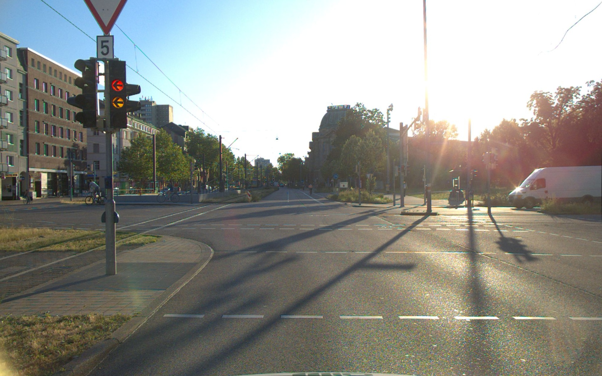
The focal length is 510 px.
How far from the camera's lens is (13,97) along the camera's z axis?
69.2 m

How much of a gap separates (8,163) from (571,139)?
7868 centimetres

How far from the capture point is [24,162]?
237 feet

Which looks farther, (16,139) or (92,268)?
(16,139)

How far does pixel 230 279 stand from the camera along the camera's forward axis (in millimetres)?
8285

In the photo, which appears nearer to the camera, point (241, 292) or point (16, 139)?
point (241, 292)

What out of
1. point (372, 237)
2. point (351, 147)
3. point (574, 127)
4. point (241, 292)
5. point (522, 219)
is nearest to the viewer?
point (241, 292)

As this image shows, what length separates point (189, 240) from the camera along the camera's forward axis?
14.1 meters

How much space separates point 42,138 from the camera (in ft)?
252

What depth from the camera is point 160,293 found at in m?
7.12

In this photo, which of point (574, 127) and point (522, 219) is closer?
point (522, 219)

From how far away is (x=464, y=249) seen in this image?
1235cm

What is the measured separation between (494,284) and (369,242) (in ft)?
20.1

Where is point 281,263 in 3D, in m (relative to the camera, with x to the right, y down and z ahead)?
(-0.48, 1.48, 9.97)

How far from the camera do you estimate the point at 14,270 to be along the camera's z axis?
30.8 feet

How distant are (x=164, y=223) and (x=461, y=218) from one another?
13.4 metres

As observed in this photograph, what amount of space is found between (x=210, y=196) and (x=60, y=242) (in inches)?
1444

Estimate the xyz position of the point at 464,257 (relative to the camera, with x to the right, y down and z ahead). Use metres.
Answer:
(3.48, 1.51, 11.11)

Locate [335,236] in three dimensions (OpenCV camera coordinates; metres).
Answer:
(0.89, 1.50, 15.31)

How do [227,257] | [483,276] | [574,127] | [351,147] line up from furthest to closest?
[574,127] → [351,147] → [227,257] → [483,276]

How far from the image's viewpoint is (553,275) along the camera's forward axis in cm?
892

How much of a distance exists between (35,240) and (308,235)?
7823 mm

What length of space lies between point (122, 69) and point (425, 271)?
6.23 metres
